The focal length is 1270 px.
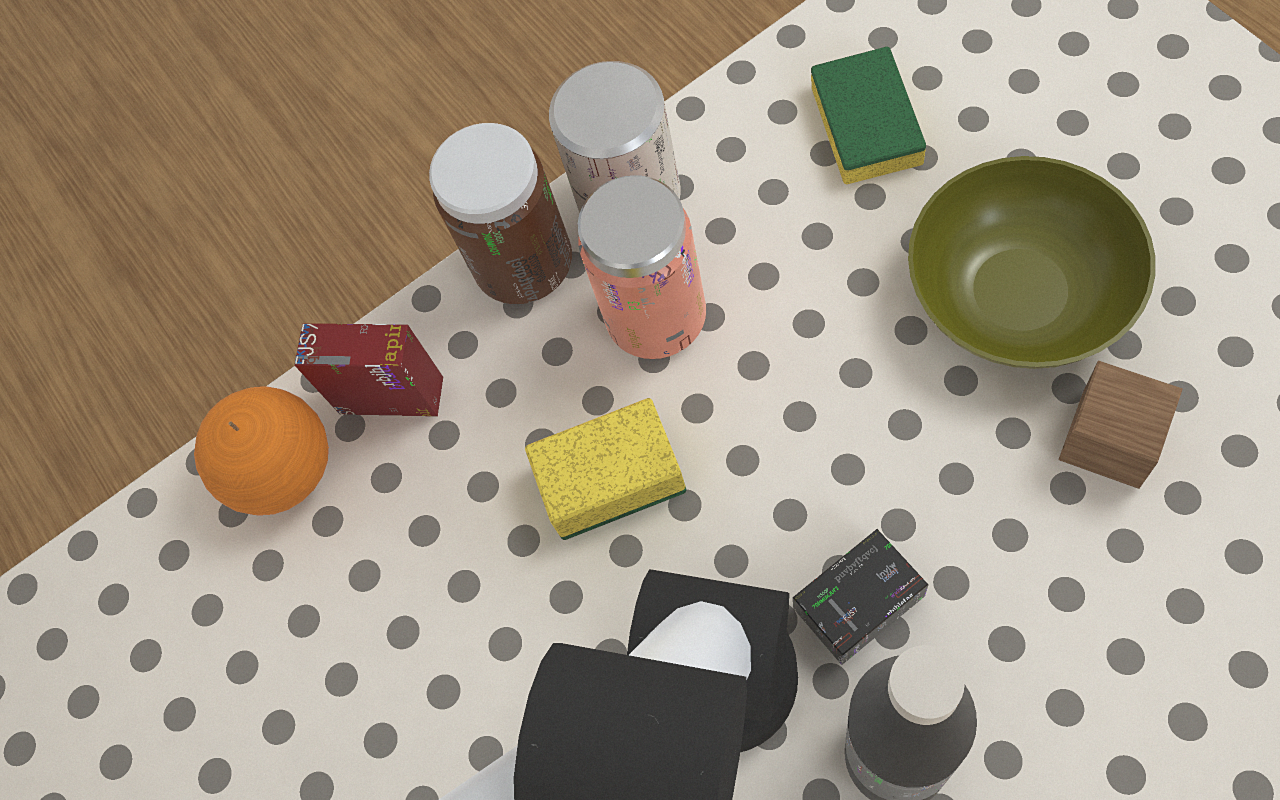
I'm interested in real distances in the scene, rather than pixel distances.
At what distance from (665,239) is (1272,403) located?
390 mm

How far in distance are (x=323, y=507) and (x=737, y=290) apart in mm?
313

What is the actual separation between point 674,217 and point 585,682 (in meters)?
0.35

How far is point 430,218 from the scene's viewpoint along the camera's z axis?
6.520 ft

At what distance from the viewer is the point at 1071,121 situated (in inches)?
34.63

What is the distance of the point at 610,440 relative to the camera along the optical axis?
791 mm

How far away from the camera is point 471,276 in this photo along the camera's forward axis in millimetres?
895

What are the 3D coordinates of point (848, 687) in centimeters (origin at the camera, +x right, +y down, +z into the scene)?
(12.3, 17.0, 75.2)

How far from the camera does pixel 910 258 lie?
31.64 inches

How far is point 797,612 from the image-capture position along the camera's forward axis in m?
0.77

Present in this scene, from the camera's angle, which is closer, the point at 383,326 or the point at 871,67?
the point at 383,326

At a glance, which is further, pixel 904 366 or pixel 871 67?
pixel 871 67

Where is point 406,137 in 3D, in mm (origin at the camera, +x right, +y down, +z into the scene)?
(-377, -424, 2054)

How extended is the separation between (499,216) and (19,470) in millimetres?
1431

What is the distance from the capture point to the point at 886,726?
0.57 meters

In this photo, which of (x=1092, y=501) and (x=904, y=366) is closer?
(x=1092, y=501)

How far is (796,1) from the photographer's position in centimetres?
205.6
